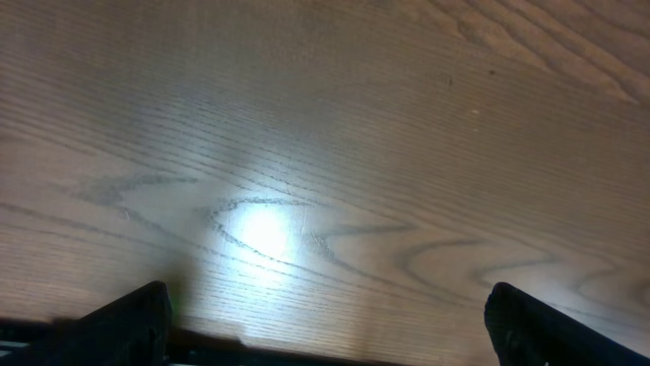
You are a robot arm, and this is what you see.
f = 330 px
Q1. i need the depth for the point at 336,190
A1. 32.2 cm

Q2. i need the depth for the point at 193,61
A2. 26.3 cm

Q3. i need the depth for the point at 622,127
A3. 32.8 cm

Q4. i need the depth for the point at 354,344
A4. 40.7 cm

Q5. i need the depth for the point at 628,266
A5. 40.5 cm

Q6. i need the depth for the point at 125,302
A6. 7.8 cm

